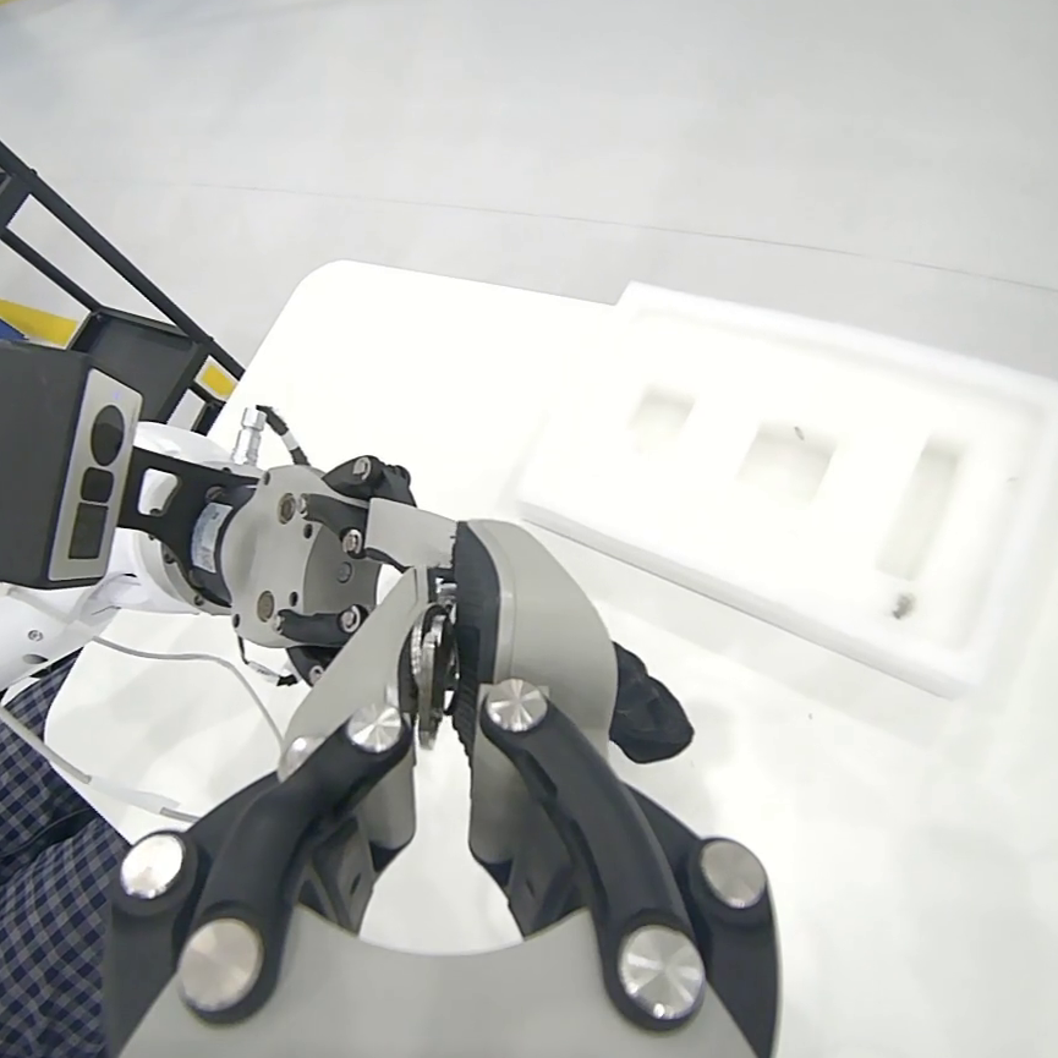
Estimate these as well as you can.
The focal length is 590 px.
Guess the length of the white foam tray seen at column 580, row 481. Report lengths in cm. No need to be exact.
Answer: 33
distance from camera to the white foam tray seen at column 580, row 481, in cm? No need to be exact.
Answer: 43
